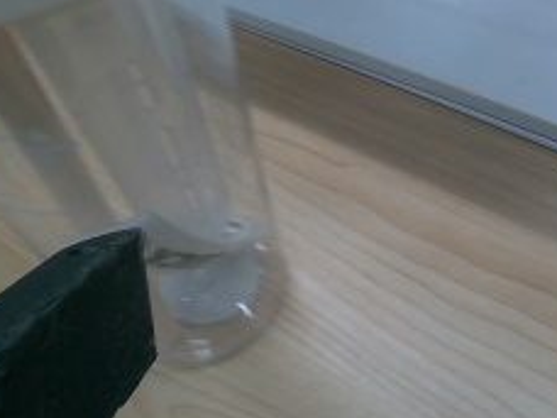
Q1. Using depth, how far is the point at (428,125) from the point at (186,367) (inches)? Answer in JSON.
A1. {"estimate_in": 6.3}

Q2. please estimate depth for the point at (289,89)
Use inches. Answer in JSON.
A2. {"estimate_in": 11.7}

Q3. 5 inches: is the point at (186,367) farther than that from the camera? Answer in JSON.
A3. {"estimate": true}

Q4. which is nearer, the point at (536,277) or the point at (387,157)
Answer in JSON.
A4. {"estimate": "point at (536,277)"}

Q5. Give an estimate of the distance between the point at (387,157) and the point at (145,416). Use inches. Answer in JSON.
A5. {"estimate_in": 6.0}

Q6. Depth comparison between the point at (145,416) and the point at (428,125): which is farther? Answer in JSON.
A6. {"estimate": "point at (428,125)"}

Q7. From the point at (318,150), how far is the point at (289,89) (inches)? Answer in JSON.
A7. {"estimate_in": 2.0}

